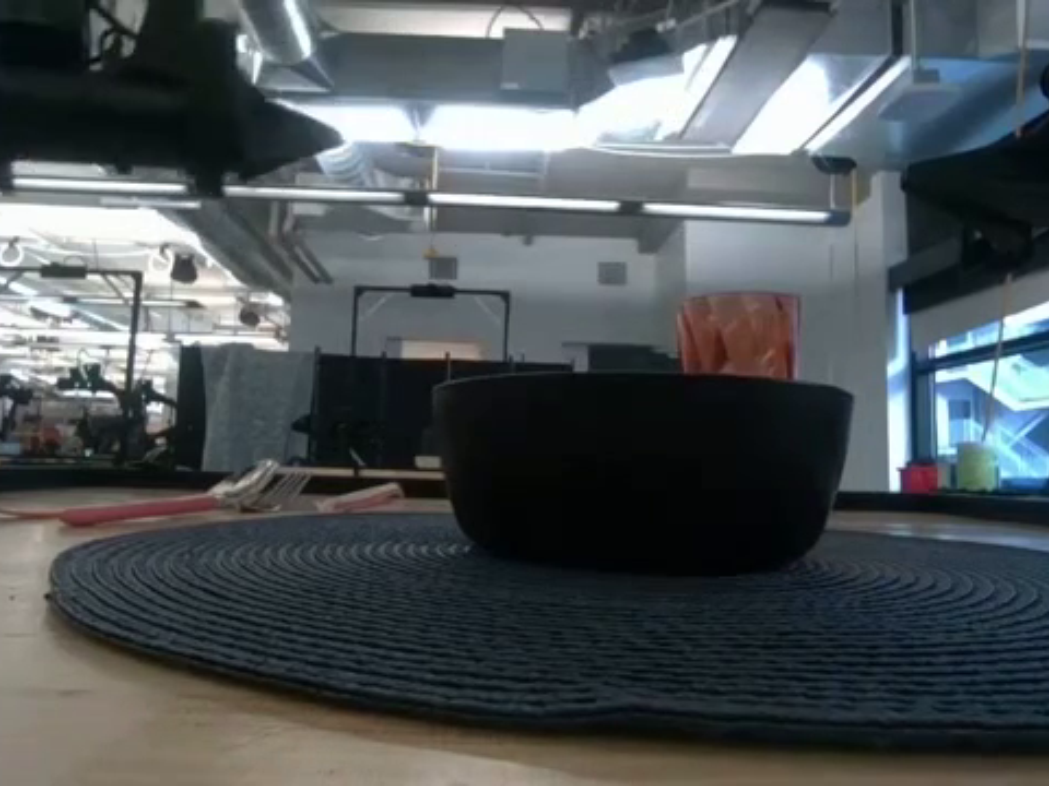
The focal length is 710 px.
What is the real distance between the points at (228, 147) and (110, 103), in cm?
8.0
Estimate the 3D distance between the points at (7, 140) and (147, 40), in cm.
10.1
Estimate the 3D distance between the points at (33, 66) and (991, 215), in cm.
55.0
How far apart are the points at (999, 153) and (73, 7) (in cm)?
53.4
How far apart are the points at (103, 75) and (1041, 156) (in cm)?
52.4
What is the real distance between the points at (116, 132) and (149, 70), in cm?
4.2
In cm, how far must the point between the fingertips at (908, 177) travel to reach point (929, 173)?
1.1
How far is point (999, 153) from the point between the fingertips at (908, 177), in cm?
4.2
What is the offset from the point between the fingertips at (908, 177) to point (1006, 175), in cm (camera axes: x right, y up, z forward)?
3.9, -0.5, -2.2
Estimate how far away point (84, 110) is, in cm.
42.0
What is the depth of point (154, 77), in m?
0.439
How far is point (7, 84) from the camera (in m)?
0.404
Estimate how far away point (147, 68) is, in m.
0.430
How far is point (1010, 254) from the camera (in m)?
0.447
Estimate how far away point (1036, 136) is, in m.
0.366
